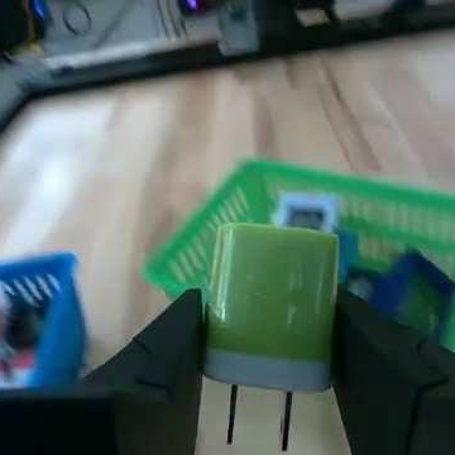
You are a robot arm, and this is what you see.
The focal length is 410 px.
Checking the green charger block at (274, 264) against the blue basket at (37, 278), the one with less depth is the green charger block.
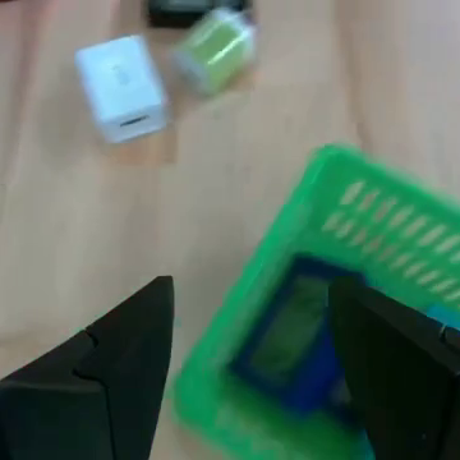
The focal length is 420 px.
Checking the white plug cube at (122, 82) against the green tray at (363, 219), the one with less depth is the green tray.
